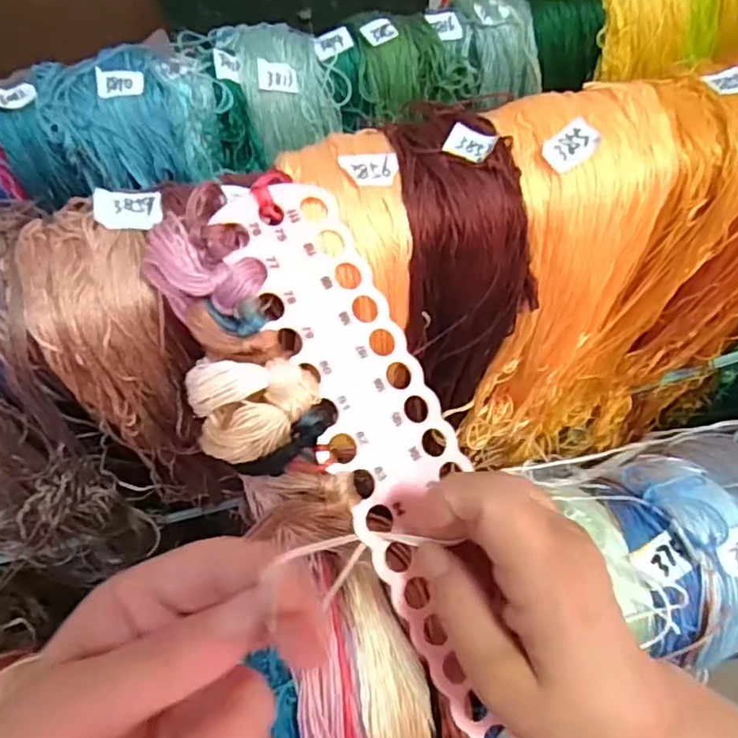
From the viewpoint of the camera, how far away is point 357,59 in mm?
419

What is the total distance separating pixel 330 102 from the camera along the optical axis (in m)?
0.427

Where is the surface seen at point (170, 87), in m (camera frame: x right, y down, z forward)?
(-0.129, -0.182, 0.397)

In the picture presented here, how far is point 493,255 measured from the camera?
0.908 feet

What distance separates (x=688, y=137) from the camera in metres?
0.286

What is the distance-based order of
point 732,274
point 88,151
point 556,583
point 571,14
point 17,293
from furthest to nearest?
point 571,14, point 88,151, point 732,274, point 17,293, point 556,583

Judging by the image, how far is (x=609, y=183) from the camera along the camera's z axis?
0.900 feet

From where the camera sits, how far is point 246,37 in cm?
41.9

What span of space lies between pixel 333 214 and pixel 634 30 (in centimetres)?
33.8

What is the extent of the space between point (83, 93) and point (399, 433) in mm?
311

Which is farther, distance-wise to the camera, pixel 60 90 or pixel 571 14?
pixel 571 14

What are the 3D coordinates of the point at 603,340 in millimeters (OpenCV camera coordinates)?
(148, -18, 378)

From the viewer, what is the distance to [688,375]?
0.486 m

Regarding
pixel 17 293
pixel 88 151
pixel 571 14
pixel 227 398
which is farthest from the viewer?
pixel 571 14

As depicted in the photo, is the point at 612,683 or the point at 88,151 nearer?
the point at 612,683

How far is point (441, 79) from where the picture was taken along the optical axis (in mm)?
431

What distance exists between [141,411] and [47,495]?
2.89 inches

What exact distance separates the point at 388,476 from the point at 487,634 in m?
0.070

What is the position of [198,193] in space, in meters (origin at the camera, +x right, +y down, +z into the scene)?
(-0.068, -0.070, 0.244)

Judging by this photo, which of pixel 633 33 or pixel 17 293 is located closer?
pixel 17 293

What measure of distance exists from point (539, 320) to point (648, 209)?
0.252 feet

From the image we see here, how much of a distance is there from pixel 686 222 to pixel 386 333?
176 millimetres

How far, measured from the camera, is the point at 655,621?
9.82 inches
